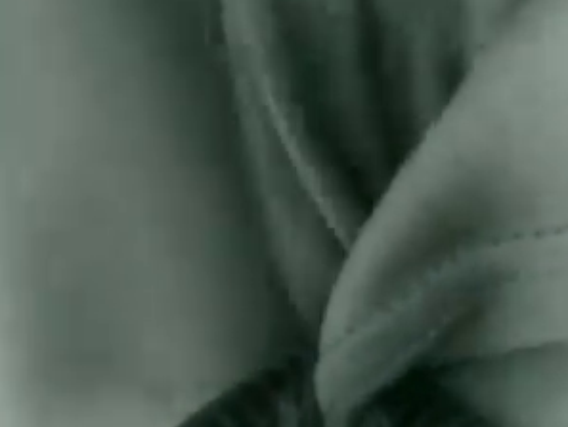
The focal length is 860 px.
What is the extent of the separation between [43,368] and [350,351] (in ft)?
0.173

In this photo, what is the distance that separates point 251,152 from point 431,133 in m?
0.030

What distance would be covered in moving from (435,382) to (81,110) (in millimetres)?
67

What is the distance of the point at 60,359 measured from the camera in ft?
0.481

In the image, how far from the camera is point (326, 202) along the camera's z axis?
12.7 cm

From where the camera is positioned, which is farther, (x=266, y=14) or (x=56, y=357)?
(x=56, y=357)

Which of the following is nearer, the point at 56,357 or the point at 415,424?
the point at 415,424

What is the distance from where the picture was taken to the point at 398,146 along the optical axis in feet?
0.411

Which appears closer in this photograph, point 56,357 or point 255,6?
point 255,6

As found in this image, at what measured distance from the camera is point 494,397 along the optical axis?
0.424 feet

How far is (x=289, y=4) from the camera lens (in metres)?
0.123

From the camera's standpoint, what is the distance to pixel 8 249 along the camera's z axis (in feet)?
0.468

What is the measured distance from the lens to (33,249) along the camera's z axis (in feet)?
0.466

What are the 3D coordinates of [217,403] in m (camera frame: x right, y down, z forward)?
(-0.010, 0.027, 0.126)

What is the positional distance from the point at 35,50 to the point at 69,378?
5.3 cm

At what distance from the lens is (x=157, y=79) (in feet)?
0.430

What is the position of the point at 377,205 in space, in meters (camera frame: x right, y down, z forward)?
(0.014, -0.001, 0.128)

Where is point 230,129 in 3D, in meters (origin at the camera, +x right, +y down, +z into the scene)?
(-0.008, -0.013, 0.132)

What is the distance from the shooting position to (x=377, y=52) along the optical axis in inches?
4.84

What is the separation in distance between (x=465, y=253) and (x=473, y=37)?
0.030m

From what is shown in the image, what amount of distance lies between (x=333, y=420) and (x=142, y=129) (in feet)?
0.174
